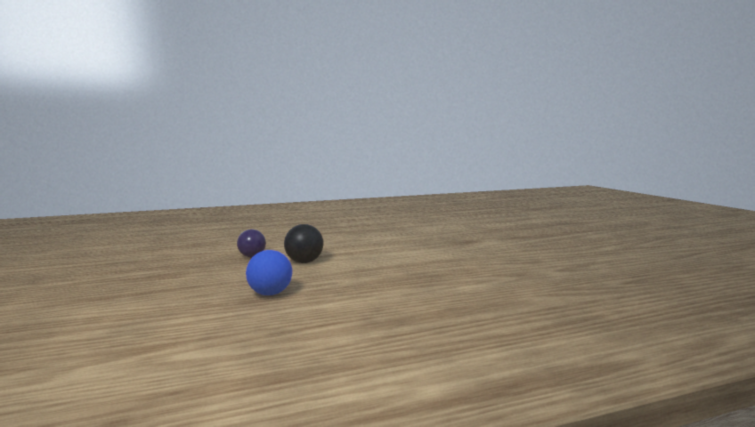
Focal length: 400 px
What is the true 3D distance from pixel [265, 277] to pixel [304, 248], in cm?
11.6
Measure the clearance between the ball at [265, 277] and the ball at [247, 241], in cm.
11.4
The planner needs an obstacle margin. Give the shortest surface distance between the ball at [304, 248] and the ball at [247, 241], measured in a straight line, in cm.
4.2
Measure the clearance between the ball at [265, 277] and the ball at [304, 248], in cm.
6.3
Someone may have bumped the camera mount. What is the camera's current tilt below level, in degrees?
11
